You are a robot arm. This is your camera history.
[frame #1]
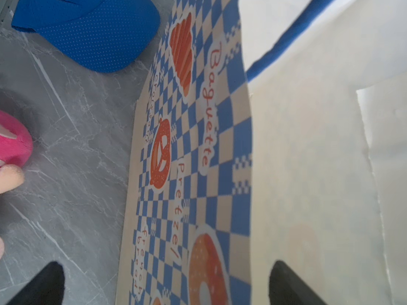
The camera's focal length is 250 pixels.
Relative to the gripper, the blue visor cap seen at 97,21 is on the left.
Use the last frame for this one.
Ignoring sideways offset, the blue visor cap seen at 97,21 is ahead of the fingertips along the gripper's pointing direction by 317 mm.
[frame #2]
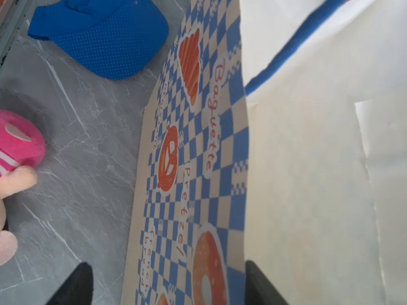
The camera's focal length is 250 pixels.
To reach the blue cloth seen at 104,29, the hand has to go left.
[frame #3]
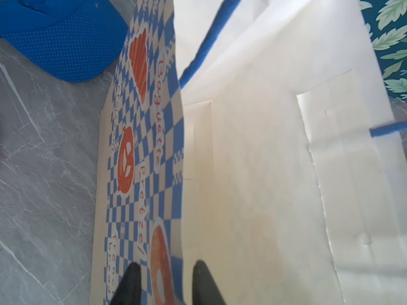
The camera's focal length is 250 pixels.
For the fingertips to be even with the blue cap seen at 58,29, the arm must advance 315 mm.
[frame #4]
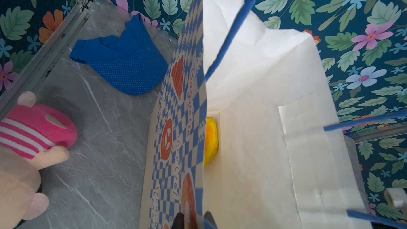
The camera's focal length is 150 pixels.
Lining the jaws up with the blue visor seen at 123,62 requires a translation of 154 mm left and 73 mm up.
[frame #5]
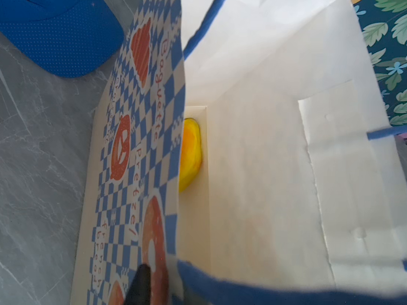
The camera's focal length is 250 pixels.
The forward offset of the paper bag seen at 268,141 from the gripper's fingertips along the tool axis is 133 mm.
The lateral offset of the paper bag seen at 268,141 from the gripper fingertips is 92 mm right.
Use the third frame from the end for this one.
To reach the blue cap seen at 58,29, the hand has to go left.
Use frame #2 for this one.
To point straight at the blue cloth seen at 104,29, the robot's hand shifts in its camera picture up.
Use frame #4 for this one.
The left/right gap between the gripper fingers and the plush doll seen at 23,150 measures 239 mm left.
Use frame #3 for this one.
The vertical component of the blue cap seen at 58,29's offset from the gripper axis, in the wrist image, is 54 mm up.
